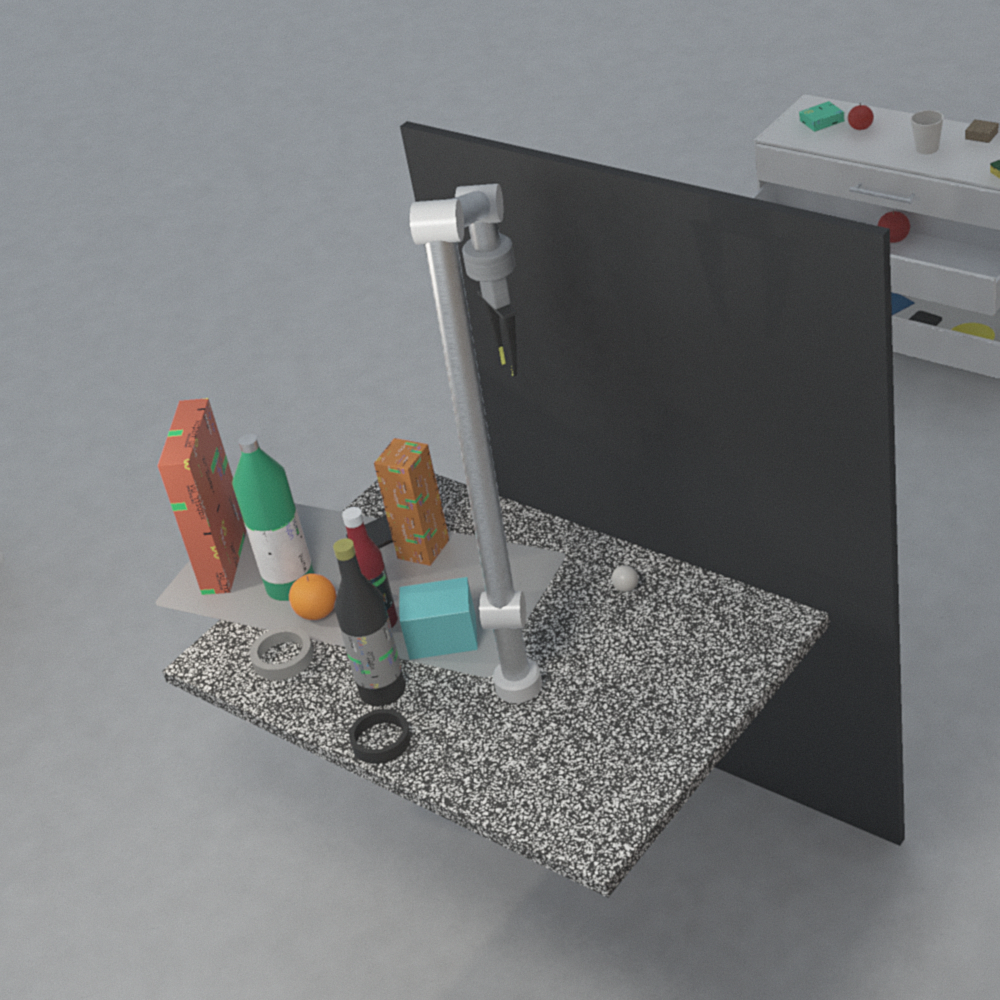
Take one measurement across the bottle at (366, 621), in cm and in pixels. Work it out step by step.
Physical size: about 7.2 cm
Opposite edges: (340, 628), (387, 616)
Size in the image = sqrt((387 - 340)^2 + (628 - 616)^2) = 49 px
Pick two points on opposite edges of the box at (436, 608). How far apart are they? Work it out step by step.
Physical size: about 11.6 cm
Opposite edges: (432, 582), (443, 654)
Size in the image = sqrt((443 - 432)^2 + (654 - 582)^2) = 73 px
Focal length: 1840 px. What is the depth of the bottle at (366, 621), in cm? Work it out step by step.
Distance = focal length * physical size / size in the image = 1840 * 7.2 / 49 = 270.4 cm
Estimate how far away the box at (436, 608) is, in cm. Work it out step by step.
Distance = focal length * physical size / size in the image = 1840 * 11.6 / 73 = 292.4 cm
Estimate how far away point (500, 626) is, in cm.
274.5
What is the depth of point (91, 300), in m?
5.48
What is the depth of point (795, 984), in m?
3.25
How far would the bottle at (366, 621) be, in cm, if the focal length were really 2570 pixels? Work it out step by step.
Distance = focal length * physical size / size in the image = 2570 * 7.2 / 49 = 377.6 cm
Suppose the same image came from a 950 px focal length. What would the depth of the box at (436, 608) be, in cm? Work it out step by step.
Distance = focal length * physical size / size in the image = 950 * 11.6 / 73 = 151.0 cm
